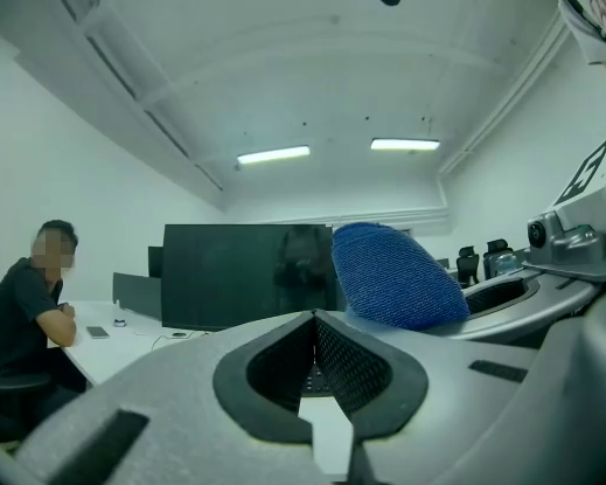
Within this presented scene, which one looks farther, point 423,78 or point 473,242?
point 473,242

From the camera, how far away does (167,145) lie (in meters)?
2.362

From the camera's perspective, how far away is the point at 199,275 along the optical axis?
546 millimetres

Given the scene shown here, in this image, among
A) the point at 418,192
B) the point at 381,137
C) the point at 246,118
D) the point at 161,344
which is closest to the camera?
the point at 161,344

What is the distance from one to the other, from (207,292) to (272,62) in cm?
256.5

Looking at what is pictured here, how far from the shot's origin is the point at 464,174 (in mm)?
2424

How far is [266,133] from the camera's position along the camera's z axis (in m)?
2.770

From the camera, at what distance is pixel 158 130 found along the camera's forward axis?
2097 millimetres

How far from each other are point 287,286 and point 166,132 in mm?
3533

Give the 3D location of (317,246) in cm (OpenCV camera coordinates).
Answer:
(4.9, 1.3, 61.6)

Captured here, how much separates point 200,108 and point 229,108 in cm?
48.2

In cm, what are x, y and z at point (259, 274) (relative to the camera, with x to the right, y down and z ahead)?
(-14.3, 10.6, 58.0)

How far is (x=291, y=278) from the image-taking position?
0.593 m

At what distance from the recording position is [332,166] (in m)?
3.595

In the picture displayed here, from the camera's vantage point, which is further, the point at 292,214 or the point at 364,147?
the point at 292,214

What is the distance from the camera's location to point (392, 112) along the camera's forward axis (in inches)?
87.59

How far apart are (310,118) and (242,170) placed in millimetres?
2016

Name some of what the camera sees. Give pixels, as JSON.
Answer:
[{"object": "cloth", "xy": [396, 277]}]
